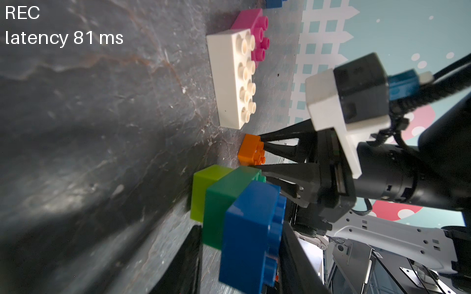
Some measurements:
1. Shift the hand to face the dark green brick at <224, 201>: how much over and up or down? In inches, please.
In the wrist camera view, aligning the jaws with the dark green brick at <224, 201> takes a move of 0.3 in to the left and 0.7 in up.
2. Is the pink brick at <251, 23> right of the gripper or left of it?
The lateral correction needed for the pink brick at <251, 23> is to the right.
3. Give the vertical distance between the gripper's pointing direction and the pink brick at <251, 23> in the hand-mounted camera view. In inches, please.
For the arm to point straight at the pink brick at <251, 23>, its up/down shift in the gripper's own frame is 4.3 in up.
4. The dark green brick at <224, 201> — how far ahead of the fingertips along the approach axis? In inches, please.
Measured along the approach axis, the fingertips are short of the dark green brick at <224, 201> by 0.3 in.
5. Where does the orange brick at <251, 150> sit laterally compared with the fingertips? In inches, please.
Measured sideways from the fingers, the position of the orange brick at <251, 150> is 0.6 in to the right.
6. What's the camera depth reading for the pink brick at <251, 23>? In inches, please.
The depth of the pink brick at <251, 23> is 5.1 in.
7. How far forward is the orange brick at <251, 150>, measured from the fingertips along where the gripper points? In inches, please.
The orange brick at <251, 150> lies ahead of the gripper tips, along the gripper axis, by 4.3 in.
